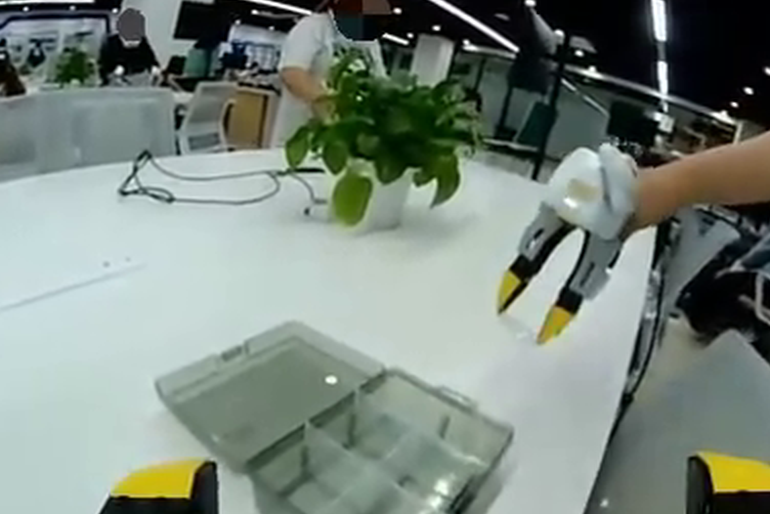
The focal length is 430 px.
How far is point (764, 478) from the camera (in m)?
0.073
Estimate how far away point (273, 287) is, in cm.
51.4
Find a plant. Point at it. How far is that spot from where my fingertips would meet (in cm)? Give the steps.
Where the fingertips would meet: pixel (459, 476), depth ≈ 11.6 cm
Plant: pixel (400, 127), depth ≈ 68.7 cm
Ahead = object depth - fingertip depth = 68.7 - 11.6 = 57.1 cm
Right of the fingertips ≈ -8.2 cm
Down from the fingertips ≈ -30.2 cm
Distance = sqrt(ahead^2 + right^2 + down^2) = sqrt(57.1^2 + (-8.2)^2 + (-30.2)^2) = 65.1 cm
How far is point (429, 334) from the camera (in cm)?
50.7
